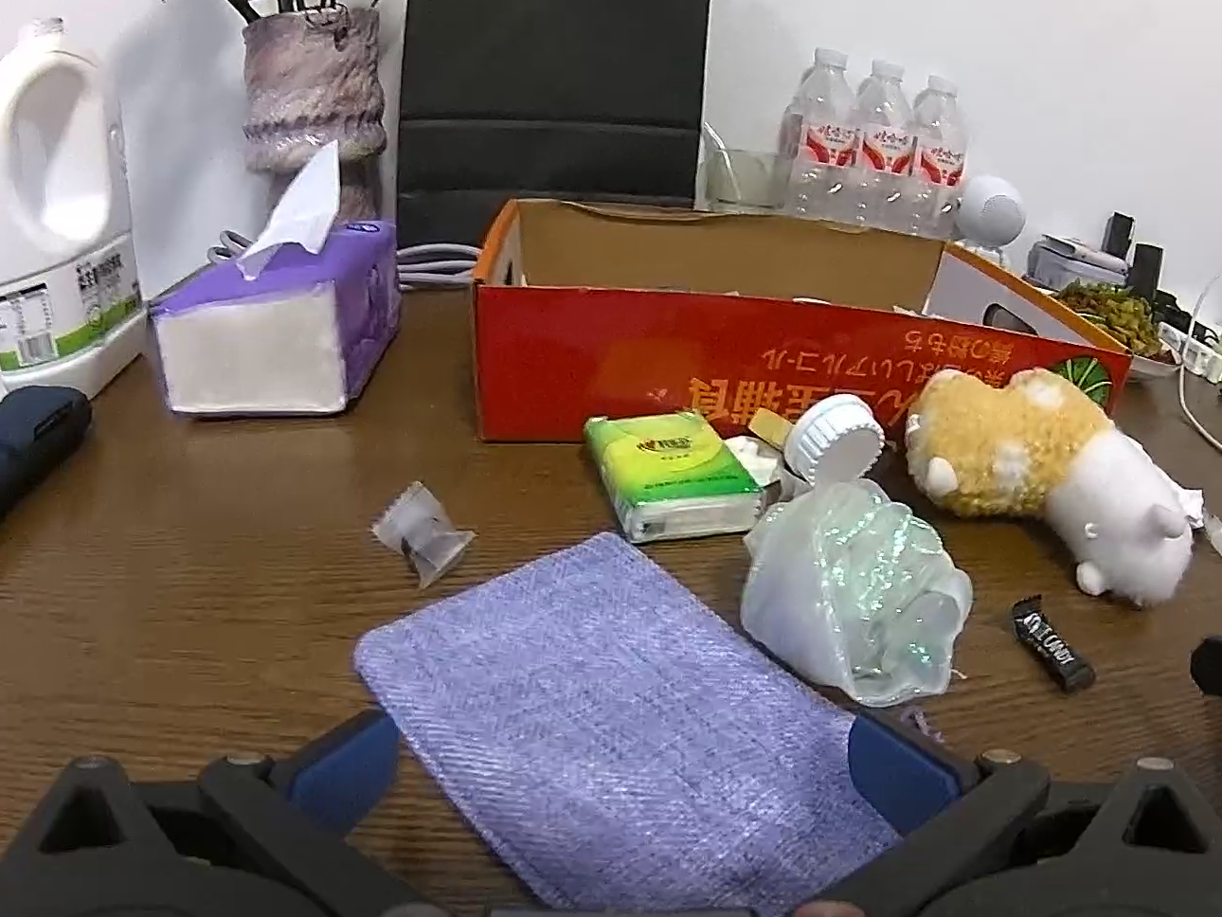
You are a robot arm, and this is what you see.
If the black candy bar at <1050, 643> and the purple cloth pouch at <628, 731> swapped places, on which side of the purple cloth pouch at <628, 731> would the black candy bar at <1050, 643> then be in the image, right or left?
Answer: Left.
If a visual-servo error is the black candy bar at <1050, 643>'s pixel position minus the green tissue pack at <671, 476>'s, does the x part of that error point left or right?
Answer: Right.
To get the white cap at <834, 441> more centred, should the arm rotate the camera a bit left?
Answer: No.
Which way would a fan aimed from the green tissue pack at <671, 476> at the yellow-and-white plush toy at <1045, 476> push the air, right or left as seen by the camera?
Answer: Right.
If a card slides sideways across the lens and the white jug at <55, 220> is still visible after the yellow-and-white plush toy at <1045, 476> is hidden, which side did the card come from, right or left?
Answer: Right.
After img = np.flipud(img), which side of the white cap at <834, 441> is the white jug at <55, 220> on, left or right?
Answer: Left.
